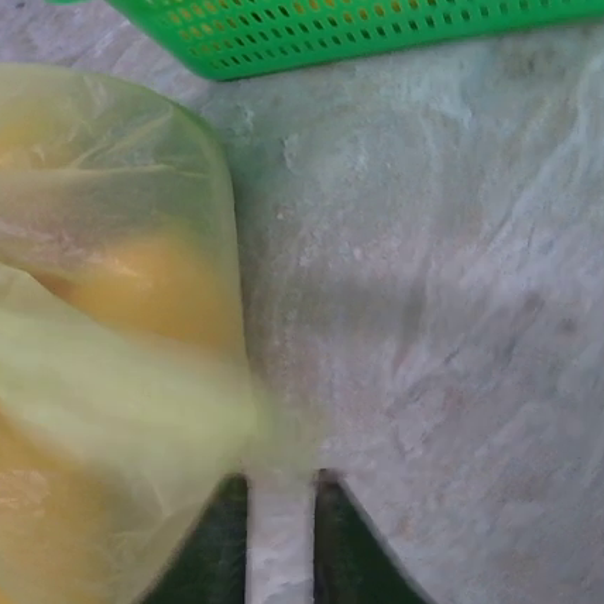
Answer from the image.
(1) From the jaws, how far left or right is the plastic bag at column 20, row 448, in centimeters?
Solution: 7.5 left
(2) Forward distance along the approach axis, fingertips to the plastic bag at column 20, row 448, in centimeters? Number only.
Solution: 5.3
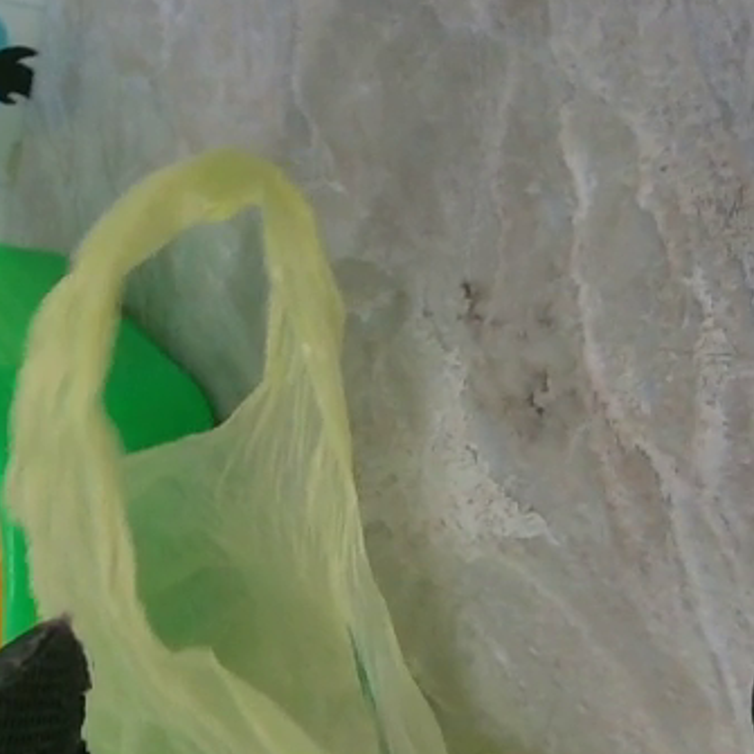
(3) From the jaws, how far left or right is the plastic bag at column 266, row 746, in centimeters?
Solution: 3.9 left
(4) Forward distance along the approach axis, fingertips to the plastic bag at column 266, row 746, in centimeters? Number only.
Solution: 9.3
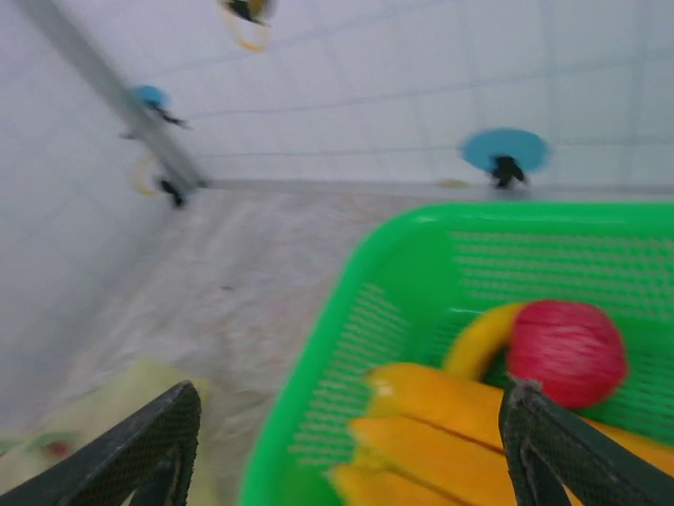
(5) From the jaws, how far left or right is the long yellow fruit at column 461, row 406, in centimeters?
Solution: 6.4 right
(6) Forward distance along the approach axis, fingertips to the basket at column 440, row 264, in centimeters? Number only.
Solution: 22.3
